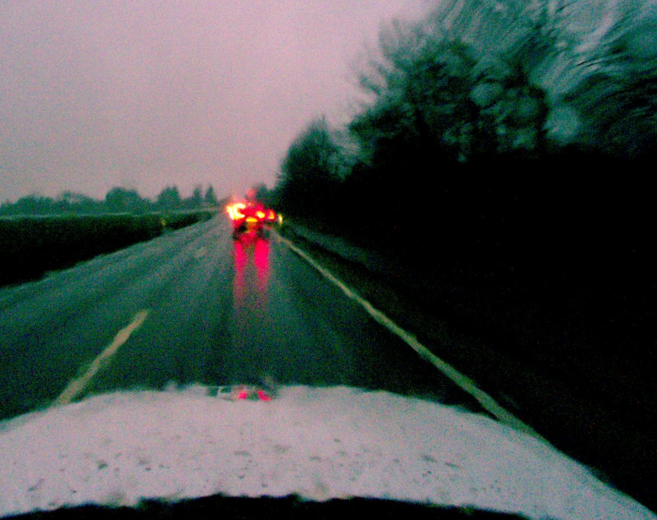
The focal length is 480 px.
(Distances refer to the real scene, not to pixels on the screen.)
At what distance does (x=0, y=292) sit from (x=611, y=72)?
1774cm

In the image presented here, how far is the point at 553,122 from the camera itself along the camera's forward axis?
17427mm

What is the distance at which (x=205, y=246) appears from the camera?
17.8 m

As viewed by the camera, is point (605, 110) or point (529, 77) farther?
point (529, 77)

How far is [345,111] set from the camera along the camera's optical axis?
28605 mm

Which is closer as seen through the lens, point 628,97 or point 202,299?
point 202,299

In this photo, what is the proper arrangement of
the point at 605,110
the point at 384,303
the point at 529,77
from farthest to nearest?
the point at 529,77, the point at 605,110, the point at 384,303

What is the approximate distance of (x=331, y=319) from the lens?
6.56m

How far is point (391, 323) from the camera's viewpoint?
658 cm

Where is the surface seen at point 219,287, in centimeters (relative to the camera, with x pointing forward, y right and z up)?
(913, -213, -53)

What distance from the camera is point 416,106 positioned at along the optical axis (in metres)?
19.5

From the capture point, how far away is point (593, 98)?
42.8ft

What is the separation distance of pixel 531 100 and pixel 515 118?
3.20m

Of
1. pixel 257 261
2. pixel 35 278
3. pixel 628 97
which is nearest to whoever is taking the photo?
pixel 35 278

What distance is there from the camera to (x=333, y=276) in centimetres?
1065

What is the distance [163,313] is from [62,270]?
7011 millimetres

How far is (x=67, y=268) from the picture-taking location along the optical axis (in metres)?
12.5

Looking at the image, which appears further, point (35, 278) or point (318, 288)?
point (35, 278)

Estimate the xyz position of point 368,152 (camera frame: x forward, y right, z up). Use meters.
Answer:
(19.87, 1.56, 4.32)

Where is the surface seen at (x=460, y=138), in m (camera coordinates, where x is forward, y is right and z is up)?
(17.64, 4.51, 4.25)

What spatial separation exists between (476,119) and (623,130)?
5627mm

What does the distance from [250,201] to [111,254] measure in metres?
9.11

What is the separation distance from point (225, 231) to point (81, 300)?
53.8 feet
